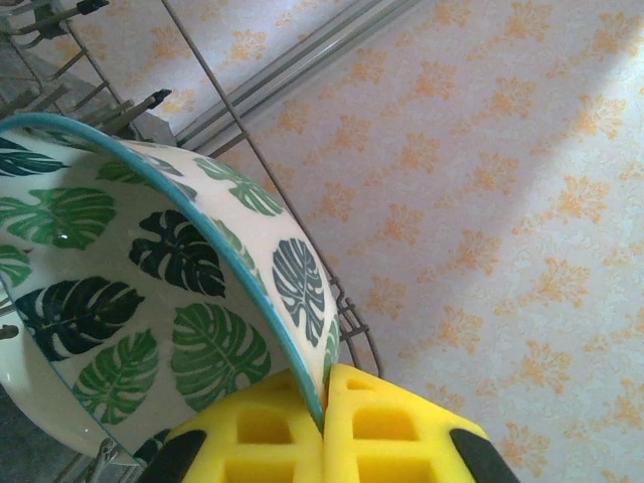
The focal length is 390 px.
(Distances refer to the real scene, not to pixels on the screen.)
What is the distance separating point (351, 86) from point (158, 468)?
0.542 metres

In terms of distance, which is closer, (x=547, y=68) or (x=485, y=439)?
(x=485, y=439)

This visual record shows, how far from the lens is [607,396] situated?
40.7cm

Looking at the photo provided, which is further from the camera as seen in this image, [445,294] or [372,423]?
[445,294]

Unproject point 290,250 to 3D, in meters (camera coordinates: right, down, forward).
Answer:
(-0.008, 0.003, 0.087)

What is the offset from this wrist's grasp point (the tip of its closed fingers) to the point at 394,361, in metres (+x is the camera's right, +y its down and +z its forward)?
(0.085, 0.117, 0.391)

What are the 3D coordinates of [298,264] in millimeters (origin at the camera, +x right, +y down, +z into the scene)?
(-6, 6, 87)

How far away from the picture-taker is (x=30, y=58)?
382 mm

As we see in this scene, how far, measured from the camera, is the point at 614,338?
1.344 ft

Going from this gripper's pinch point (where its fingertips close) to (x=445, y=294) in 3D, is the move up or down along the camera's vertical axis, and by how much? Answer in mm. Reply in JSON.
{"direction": "down", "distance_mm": 32}

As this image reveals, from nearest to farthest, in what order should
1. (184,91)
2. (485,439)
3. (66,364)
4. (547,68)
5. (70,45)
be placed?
(485,439), (66,364), (70,45), (547,68), (184,91)

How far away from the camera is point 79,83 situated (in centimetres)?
43.1

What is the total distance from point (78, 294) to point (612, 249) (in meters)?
0.483

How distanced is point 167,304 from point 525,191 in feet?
1.401

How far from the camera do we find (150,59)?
1.506 ft

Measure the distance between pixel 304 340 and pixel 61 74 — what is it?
1.532 ft

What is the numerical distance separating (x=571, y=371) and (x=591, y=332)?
47 millimetres

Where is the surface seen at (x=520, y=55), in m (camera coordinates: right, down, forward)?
(0.232, -0.218, 0.465)

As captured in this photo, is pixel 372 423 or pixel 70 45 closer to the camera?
pixel 372 423

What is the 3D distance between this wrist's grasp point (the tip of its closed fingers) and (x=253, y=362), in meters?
0.055

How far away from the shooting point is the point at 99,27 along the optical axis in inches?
15.65

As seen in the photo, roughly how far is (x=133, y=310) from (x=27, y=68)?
1.177 ft

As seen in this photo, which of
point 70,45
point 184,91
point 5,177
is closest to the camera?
point 5,177

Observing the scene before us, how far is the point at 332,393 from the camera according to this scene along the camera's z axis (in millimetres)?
76

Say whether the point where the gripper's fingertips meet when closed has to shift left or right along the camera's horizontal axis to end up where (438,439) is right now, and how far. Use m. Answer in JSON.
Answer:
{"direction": "right", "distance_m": 0.017}

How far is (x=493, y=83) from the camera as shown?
1.554 feet

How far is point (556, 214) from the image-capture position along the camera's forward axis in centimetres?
43.8
